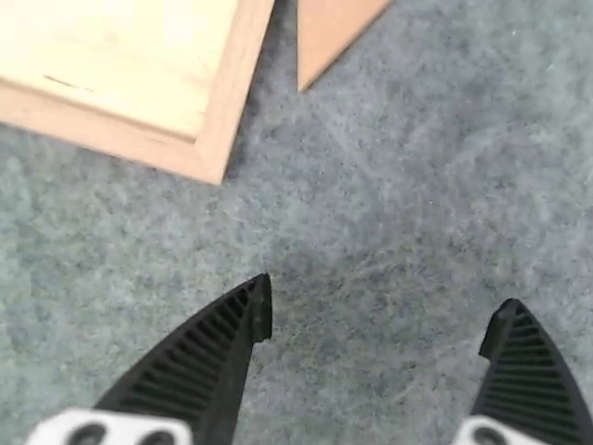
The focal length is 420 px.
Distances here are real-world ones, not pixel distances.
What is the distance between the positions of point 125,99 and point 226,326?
0.254 feet

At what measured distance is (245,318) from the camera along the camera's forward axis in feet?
0.355

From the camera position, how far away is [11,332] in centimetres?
12.9

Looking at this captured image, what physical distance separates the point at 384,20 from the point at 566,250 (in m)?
0.111

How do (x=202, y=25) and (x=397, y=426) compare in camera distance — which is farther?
(x=397, y=426)

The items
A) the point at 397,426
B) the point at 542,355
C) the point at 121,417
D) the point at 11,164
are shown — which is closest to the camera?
the point at 121,417

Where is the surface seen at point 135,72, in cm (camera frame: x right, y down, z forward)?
(-5.3, -4.6, 12.9)

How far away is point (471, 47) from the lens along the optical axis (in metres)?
0.152

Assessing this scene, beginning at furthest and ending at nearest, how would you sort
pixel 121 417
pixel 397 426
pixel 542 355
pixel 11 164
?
pixel 397 426 > pixel 11 164 > pixel 542 355 > pixel 121 417

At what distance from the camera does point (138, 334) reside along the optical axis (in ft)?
0.448

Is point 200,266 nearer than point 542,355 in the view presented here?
No

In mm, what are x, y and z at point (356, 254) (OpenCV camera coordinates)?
(18, 11, 148)

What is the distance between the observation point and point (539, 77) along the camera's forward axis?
0.157 m

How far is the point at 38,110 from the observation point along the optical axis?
12.1 centimetres

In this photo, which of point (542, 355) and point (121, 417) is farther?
point (542, 355)

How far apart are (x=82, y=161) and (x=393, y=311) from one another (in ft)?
0.378

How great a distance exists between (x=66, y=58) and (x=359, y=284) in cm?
11.8

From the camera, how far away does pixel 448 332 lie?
15.6cm

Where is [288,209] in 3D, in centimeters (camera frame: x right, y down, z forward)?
(-0.6, -0.5, 14.4)

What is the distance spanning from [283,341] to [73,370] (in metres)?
0.067

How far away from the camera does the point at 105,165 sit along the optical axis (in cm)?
13.2

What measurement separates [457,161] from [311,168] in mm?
54

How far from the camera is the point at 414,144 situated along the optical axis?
150 mm
